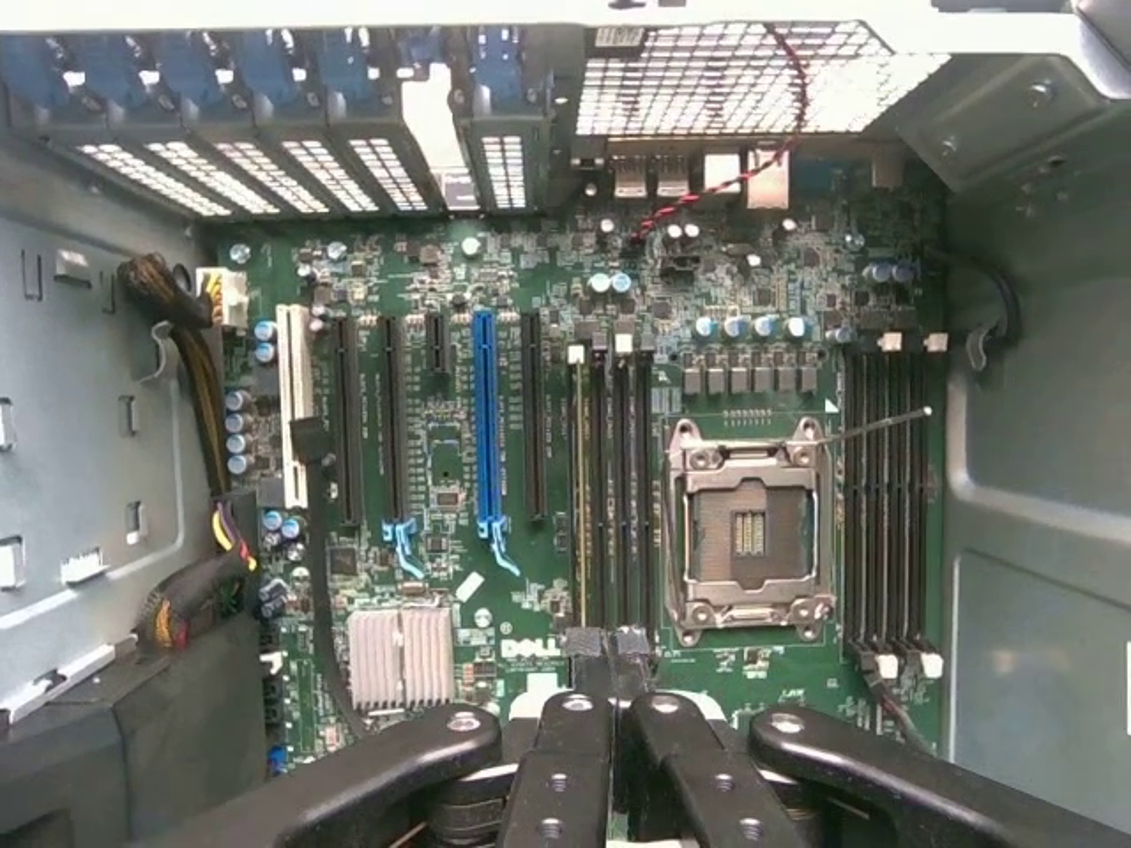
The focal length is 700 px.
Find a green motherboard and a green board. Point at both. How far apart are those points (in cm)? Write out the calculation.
Green motherboard: pixel (527, 361), depth ≈ 30.1 cm
Green board: pixel (407, 269), depth ≈ 30.7 cm
Offset across the image ≈ 6.8 cm
Depth offset = 30.7 - 30.1 = 0.6 cm
Distance = √(offset across the image² + depth offset²) = √(6.8² + 0.6²) = 6.8 cm
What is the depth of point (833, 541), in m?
0.320
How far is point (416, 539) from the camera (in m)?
0.314
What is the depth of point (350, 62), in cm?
18.8
